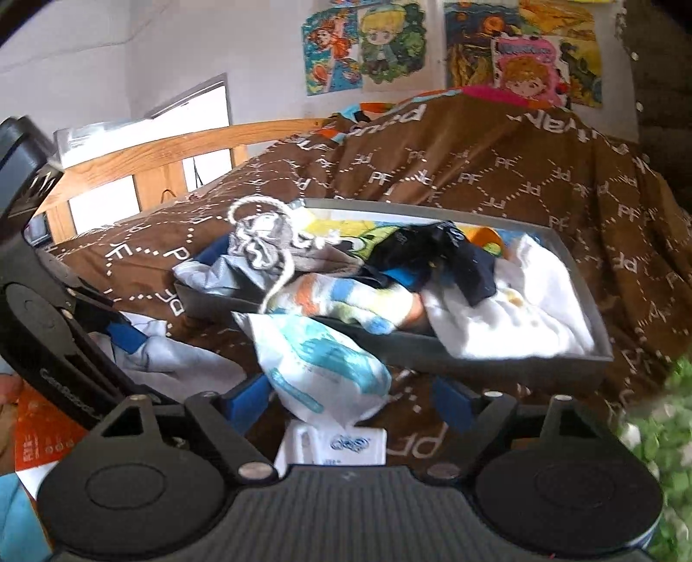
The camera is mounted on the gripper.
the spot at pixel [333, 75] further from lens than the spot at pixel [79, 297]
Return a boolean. True
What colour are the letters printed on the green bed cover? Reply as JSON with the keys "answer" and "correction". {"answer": "white", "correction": "The bed cover is brown, not green."}
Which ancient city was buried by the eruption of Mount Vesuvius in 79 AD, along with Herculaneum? Pompeii
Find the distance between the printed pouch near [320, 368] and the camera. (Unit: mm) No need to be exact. 154
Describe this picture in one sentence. A black gripper reaches toward a white and teal plastic packet in front of a grey tray of crumpled cloths, on a bed with a brown patterned cover.
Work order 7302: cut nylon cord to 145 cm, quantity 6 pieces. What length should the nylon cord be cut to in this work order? The nylon cord should be cut to 145 cm.
